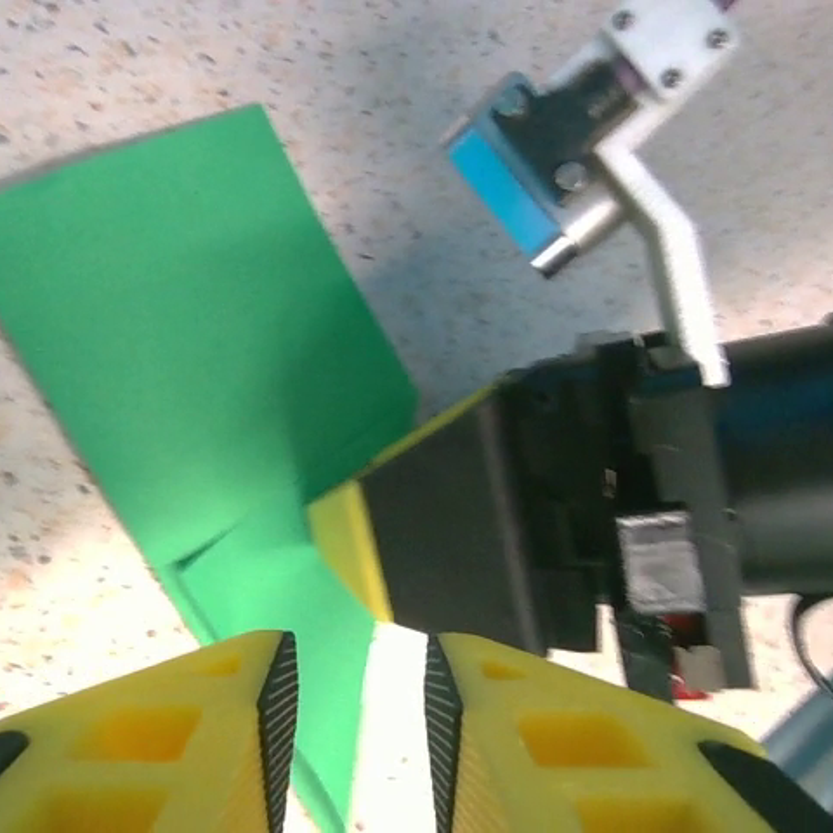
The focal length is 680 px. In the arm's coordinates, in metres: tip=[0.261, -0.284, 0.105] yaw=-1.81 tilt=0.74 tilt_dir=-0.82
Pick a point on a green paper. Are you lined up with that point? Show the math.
Green paper: pixel (172, 295)
Spot straight below the gripper: (201, 587)
Gap right in the picture ≈ -0.011 m
Gap up in the picture ≈ 0.078 m
Picture right, in the arm's axes = (cos(yaw), sin(yaw)) = (cos(-1.81), sin(-1.81)) = (-0.237, -0.972)
Picture up, in the arm's axes = (-sin(yaw), cos(yaw)) = (0.972, -0.237)
Move = gap right × picture right + gap up × picture up = -0.011 × (-0.237, -0.972) + 0.078 × (0.972, -0.237) = (0.078, -0.008) m
Goal = tip + move = (0.261, -0.284) + (0.078, -0.008) = (0.339, -0.292) m
Distance to move = √(0.078² + (-0.008)²) = 0.078 m
Lined up (within 0.02 m)? 0.078 ≥ 0.02, so no
